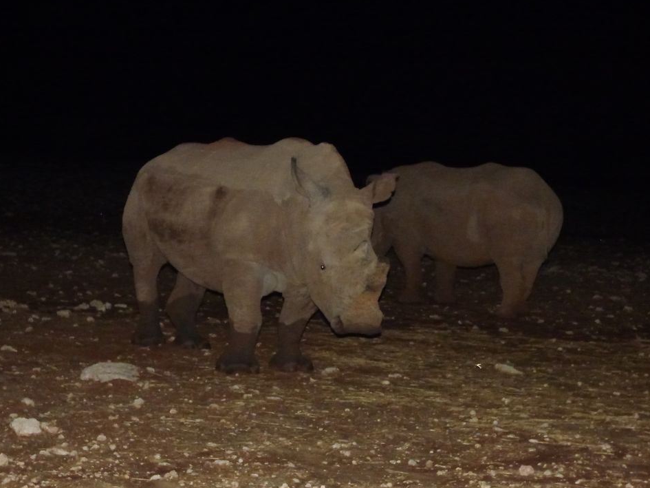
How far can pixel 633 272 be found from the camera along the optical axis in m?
15.0

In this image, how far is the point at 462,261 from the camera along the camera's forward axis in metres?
12.4

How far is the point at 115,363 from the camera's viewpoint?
838 cm

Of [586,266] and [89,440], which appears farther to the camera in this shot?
[586,266]

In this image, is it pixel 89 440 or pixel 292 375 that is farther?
pixel 292 375

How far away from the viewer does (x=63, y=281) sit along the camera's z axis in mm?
12499

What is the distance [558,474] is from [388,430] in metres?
1.26

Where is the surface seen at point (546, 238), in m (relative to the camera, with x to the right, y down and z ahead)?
(2.32, -0.06, 11.80)

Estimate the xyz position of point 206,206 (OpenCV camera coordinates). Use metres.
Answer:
(-0.96, -0.30, 9.07)

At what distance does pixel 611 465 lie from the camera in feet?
21.7

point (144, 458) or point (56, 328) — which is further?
point (56, 328)

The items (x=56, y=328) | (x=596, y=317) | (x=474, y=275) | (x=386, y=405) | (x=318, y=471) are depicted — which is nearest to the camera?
(x=318, y=471)

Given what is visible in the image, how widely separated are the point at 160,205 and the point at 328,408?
2.64 metres

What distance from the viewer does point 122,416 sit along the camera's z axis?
23.6 ft

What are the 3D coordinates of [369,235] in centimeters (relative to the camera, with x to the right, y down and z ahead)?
(33, -7, 830)

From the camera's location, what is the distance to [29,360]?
8.61 meters

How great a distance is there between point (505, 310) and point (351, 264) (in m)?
4.05

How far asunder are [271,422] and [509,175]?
18.3ft

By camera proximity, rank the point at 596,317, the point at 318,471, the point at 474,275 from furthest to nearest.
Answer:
the point at 474,275, the point at 596,317, the point at 318,471

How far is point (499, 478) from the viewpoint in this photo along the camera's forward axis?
248 inches

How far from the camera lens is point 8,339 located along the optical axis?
9.28 meters

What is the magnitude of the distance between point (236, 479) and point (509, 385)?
3.20 m

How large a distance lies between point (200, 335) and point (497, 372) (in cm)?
275
